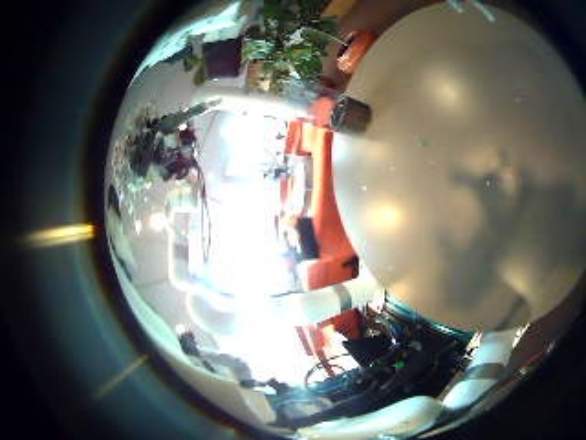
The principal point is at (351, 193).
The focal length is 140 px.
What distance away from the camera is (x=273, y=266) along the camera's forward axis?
345.5cm

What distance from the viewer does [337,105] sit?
1.076 feet

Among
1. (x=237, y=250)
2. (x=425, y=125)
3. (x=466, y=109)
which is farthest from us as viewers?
(x=237, y=250)

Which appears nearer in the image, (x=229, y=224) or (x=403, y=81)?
(x=403, y=81)

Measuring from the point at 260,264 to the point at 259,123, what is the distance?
4.70 m

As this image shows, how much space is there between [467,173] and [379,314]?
553 mm

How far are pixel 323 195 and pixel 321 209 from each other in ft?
0.37

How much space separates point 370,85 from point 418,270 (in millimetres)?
551

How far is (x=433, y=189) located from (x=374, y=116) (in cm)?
27.5

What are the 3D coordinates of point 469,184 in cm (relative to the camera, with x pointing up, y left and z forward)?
(1.6, -19.4, 18.2)

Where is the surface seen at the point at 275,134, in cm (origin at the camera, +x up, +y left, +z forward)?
(217.8, 282.3, 442.0)

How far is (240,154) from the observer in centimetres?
385.5

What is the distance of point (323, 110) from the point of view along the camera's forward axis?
317 millimetres

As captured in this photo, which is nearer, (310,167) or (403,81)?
(403,81)

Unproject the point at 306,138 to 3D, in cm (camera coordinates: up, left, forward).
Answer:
(94.3, 77.2, 217.7)

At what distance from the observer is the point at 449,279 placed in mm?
192

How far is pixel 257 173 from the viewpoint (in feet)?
14.07

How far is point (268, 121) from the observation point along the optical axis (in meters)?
4.15

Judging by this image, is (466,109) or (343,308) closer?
(466,109)

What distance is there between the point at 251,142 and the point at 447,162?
18.332 feet

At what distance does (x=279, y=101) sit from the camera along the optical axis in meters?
0.26

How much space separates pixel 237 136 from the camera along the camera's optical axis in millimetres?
3626

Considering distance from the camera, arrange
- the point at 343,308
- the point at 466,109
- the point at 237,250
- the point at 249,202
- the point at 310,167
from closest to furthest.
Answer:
the point at 466,109 < the point at 343,308 < the point at 310,167 < the point at 237,250 < the point at 249,202
